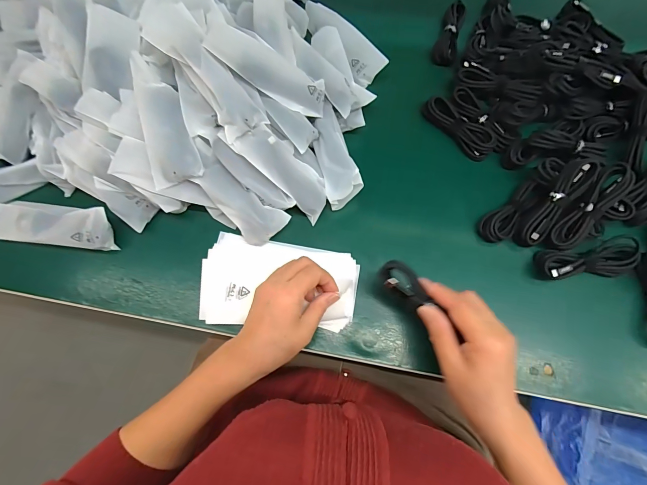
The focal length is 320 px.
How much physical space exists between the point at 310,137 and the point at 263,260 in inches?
6.50

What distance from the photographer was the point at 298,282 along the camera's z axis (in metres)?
0.31

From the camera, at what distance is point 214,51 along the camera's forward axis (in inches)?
13.18

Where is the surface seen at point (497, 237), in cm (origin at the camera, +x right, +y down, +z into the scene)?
(21.0, -0.6, 38.2)

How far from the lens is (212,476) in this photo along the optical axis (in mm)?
196

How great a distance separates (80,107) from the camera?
0.34 meters

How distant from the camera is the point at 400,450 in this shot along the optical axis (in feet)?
0.70

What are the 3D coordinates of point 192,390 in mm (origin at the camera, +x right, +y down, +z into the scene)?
(-122, 138, 294)

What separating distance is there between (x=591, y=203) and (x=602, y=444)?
3.432ft

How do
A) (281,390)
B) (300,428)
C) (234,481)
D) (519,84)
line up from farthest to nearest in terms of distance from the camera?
(519,84) → (281,390) → (300,428) → (234,481)

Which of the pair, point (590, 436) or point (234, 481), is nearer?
point (234, 481)

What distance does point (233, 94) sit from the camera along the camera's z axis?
1.128ft

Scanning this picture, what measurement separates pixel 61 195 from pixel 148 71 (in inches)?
8.30

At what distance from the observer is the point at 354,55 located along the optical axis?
0.45 metres

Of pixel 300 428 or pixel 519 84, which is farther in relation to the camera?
pixel 519 84

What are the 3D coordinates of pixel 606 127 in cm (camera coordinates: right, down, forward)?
(38.2, -15.6, 42.7)

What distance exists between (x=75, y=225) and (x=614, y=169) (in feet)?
2.03

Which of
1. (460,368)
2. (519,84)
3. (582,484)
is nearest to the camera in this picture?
(460,368)

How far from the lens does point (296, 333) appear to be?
0.997 feet

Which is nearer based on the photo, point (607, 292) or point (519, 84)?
point (607, 292)

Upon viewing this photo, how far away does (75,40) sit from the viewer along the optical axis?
37.1 cm

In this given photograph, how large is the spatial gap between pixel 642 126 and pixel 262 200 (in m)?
0.49

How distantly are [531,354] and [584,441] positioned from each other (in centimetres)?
69.6
